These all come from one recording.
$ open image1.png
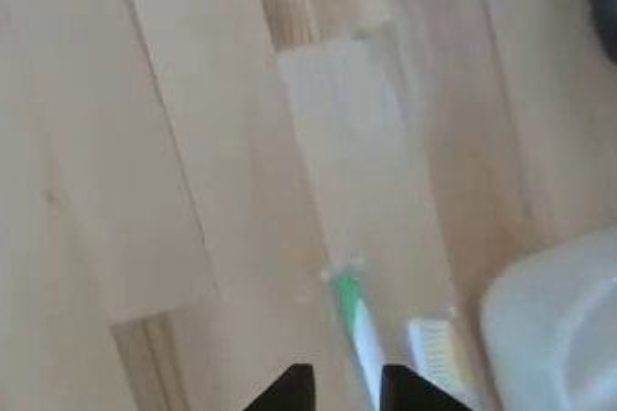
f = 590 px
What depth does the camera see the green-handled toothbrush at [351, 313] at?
Approximately 22.9 centimeters
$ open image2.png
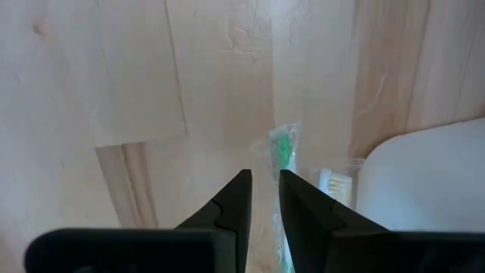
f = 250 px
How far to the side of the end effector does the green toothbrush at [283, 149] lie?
Right: 1.1 centimeters
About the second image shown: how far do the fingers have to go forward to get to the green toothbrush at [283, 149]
Approximately 2.7 centimeters
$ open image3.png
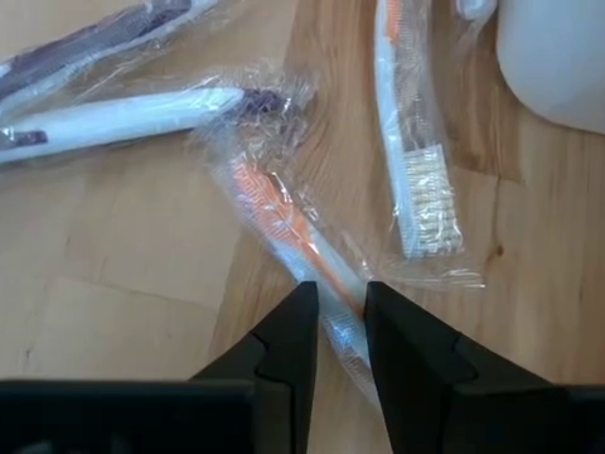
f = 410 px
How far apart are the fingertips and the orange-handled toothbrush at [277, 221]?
Approximately 2.7 centimeters
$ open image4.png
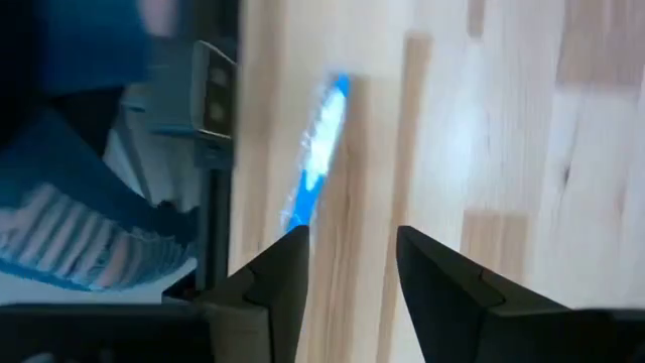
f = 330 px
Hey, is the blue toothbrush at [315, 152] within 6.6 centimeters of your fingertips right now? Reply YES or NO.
NO
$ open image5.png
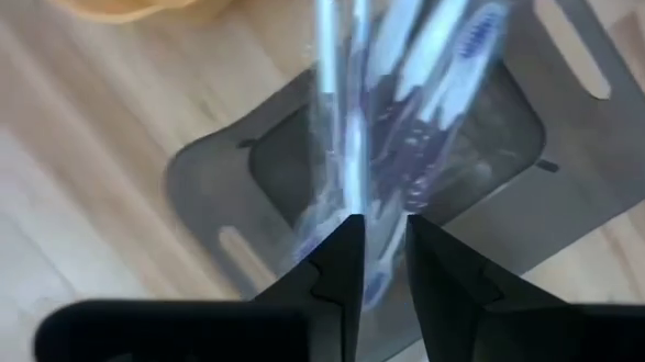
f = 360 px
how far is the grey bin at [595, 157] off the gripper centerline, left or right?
Right: 13.9 centimeters
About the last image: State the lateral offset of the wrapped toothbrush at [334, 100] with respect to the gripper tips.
Left: 1.9 centimeters
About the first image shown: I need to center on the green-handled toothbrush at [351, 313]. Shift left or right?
Right
